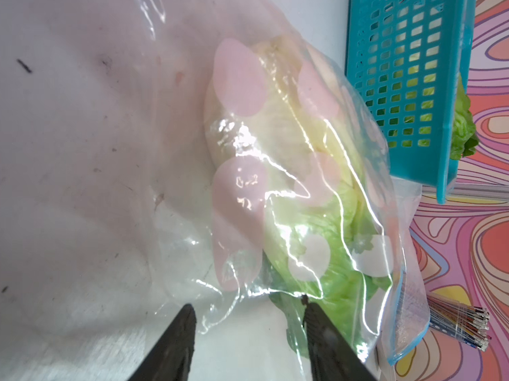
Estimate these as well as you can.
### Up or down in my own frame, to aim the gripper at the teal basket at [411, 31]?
Up.

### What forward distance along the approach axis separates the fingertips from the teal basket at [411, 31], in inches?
~7.4 in.

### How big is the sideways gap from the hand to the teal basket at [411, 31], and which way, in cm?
Right by 15.0 cm.

